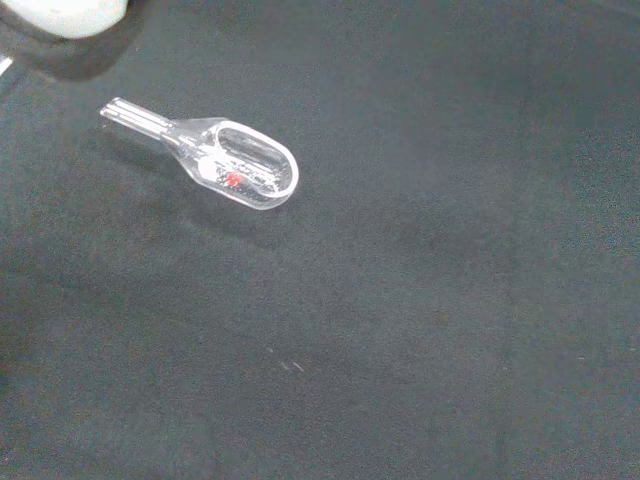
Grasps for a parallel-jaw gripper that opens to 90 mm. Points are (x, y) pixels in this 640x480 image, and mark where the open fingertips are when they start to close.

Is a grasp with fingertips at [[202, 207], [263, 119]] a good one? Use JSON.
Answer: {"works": true}

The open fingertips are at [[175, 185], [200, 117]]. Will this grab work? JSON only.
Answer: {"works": true}

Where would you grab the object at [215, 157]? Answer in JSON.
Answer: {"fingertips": [[187, 188], [251, 126]]}

